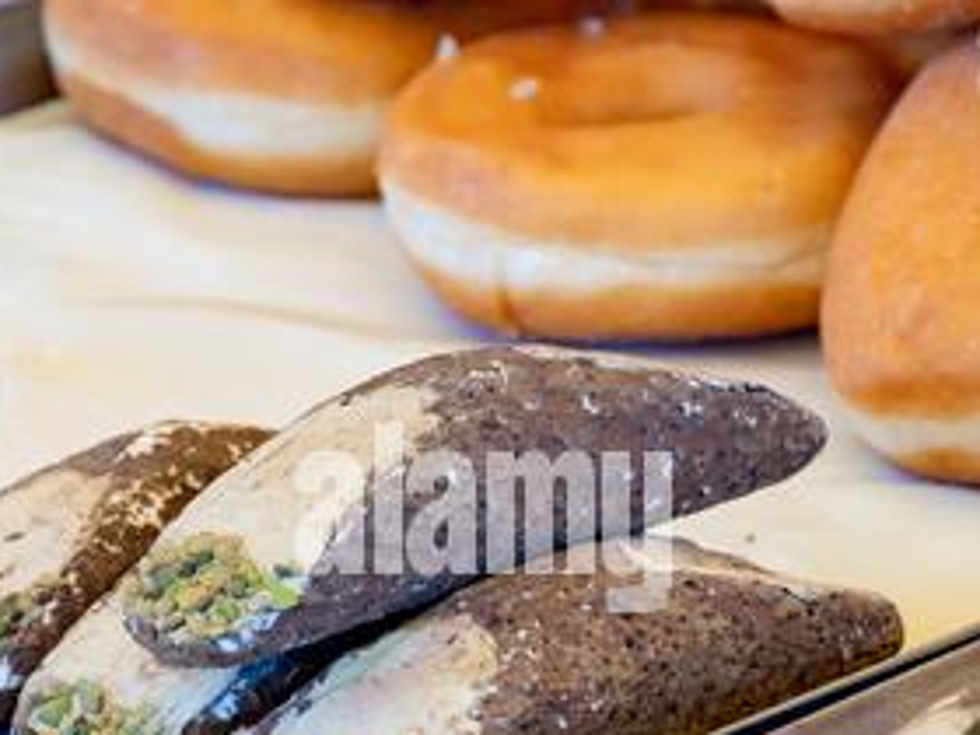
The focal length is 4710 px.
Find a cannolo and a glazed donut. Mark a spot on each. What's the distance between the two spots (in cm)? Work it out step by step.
Cannolo: pixel (449, 495), depth ≈ 83.3 cm
Glazed donut: pixel (631, 173), depth ≈ 104.5 cm
Gap across the image ≈ 8.4 cm
Depth gap = 104.5 - 83.3 = 21.2 cm
Straight-line distance = sqrt(gap across the image^2 + depth gap^2) = sqrt(8.4^2 + 21.2^2) = 22.8 cm
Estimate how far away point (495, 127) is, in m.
1.074
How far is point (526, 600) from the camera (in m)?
0.842
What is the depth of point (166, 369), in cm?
107.1
